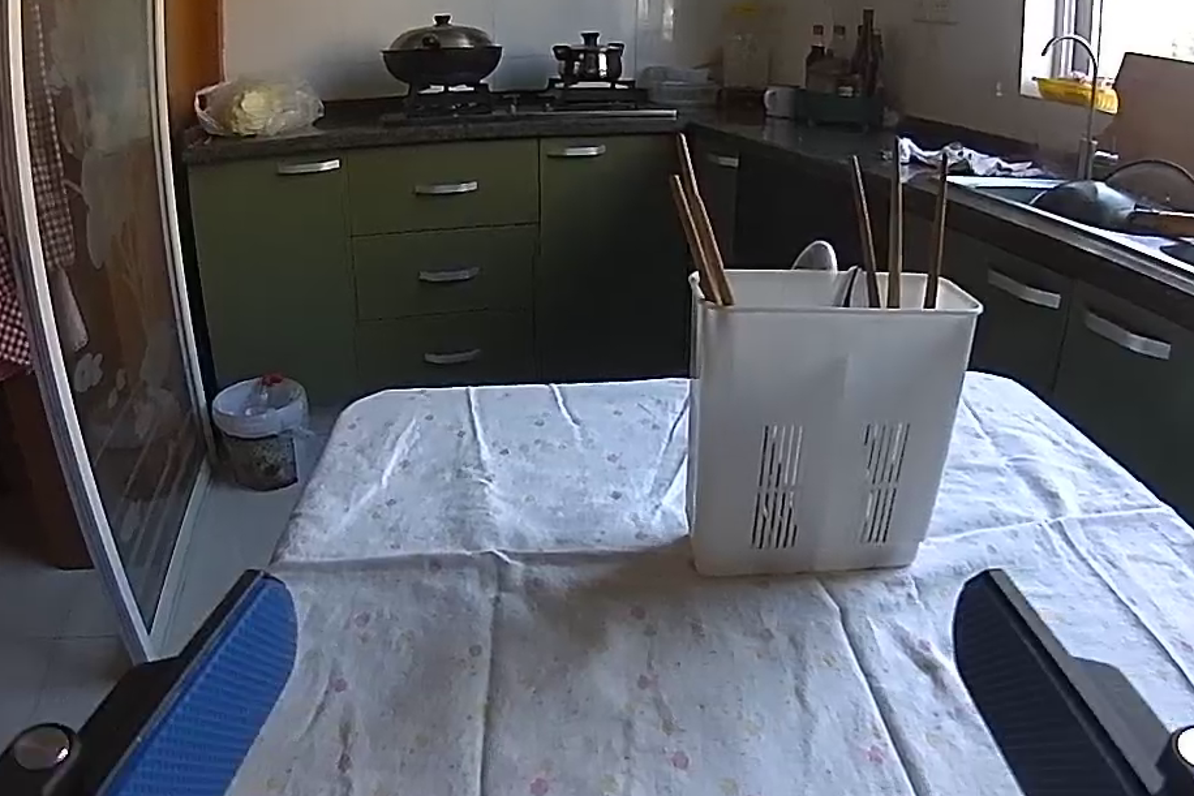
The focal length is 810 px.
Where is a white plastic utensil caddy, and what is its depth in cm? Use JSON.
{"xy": [821, 407], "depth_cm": 38.4}
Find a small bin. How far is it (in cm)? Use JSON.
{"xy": [256, 442], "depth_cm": 173.2}
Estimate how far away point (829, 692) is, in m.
0.342
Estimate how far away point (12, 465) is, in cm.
163.2
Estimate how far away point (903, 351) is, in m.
0.373
